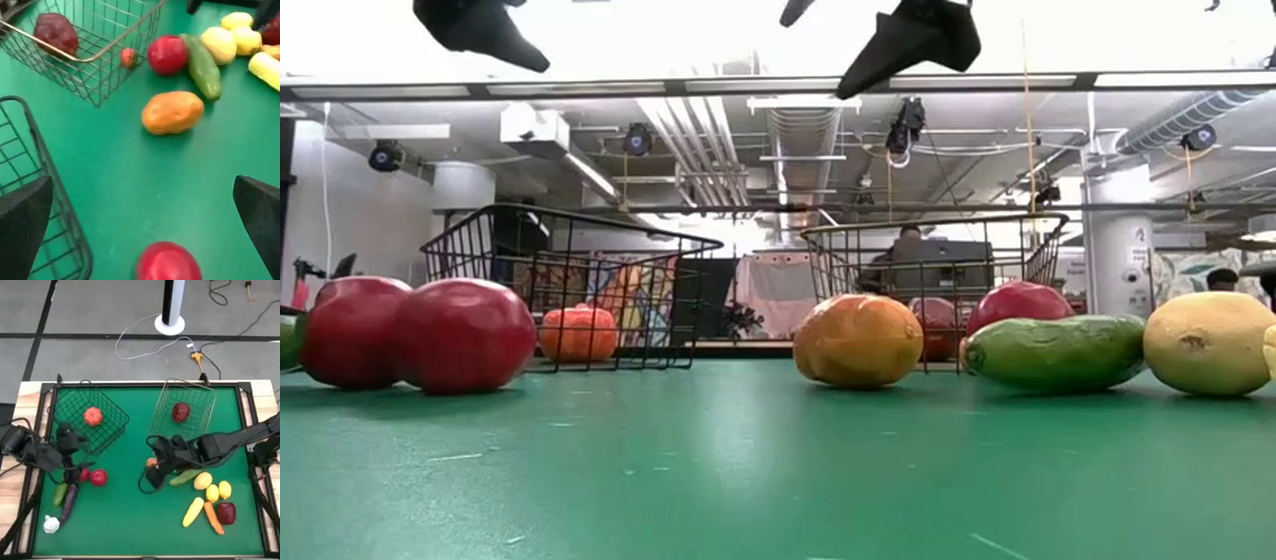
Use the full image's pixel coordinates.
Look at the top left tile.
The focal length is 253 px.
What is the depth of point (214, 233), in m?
0.323
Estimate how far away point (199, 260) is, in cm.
30.7
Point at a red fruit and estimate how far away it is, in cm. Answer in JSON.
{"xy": [166, 261], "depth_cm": 25.7}
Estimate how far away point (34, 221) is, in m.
0.089
